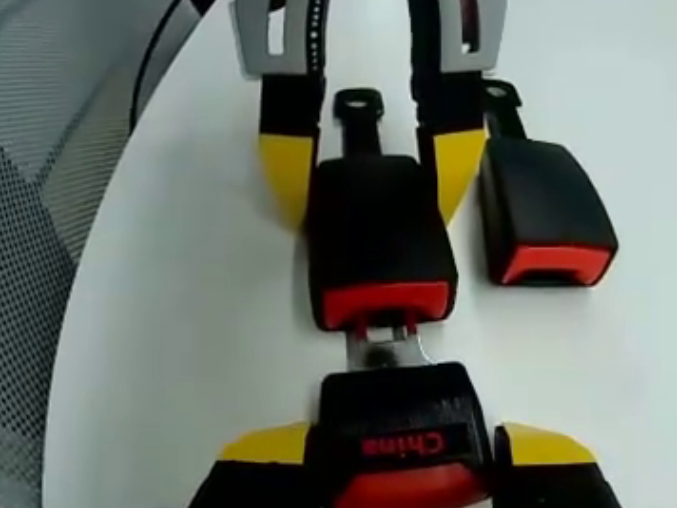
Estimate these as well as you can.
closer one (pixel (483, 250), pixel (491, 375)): Pixel (491, 375).
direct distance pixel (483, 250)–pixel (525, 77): 17.8 cm.
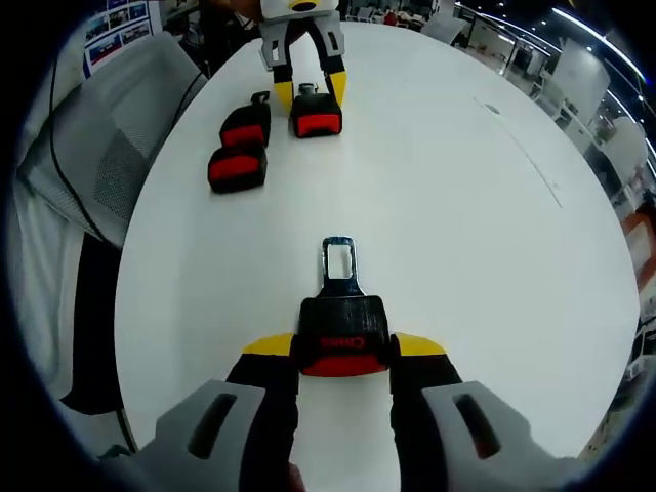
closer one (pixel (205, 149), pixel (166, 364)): Pixel (166, 364).
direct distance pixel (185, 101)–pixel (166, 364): 44.9 cm.
